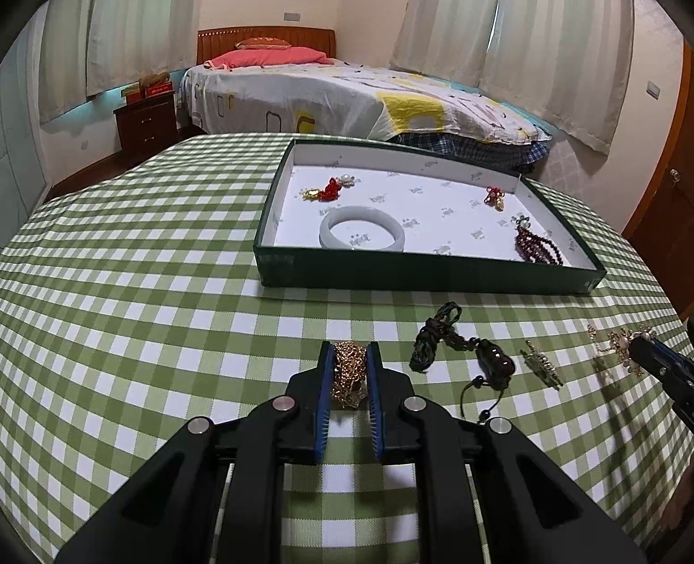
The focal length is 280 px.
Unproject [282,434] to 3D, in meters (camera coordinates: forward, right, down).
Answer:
(0.065, -0.017, 0.041)

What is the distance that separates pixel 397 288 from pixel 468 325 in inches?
2.22

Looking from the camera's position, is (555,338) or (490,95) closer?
(555,338)

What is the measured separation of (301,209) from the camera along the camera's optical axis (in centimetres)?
24.7

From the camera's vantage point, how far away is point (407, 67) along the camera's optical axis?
5.263 ft

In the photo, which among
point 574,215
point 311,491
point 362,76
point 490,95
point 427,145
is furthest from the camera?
point 490,95

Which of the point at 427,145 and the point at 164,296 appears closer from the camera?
the point at 164,296

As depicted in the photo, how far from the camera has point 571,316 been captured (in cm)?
19.2

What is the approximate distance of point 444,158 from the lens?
32.2 centimetres

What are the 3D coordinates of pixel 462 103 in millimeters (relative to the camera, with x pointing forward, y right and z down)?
(812, 430, -669)

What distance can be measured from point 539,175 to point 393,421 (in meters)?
1.893

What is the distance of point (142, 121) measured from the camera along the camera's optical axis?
49.40 inches

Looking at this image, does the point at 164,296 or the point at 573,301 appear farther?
the point at 573,301

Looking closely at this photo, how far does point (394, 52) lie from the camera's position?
1614 mm

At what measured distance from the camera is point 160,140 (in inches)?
57.12

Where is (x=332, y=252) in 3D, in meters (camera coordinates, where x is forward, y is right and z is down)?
(0.160, -0.008, -0.017)

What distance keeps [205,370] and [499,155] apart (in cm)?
117.1

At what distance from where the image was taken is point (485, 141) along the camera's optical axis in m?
0.755

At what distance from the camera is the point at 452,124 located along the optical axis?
593 millimetres

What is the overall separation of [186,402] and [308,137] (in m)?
0.468

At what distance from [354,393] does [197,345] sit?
0.314 ft

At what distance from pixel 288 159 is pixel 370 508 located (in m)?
0.305

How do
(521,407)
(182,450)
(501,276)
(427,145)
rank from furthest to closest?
(427,145) > (501,276) > (521,407) > (182,450)
